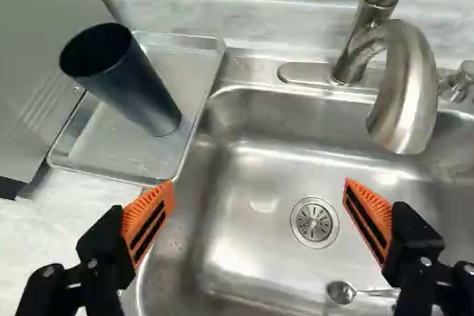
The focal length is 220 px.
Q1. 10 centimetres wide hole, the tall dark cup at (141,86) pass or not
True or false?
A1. True

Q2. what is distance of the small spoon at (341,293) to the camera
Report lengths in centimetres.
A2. Somewhere near 44.7 centimetres.

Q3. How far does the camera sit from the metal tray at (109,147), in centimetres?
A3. 37.9 centimetres.

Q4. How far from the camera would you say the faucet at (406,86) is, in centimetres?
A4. It's 17.0 centimetres away.

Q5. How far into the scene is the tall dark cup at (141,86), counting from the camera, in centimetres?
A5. The tall dark cup at (141,86) sits about 27.7 centimetres away.

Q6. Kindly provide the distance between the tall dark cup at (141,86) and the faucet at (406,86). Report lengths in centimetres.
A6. approx 29.0 centimetres

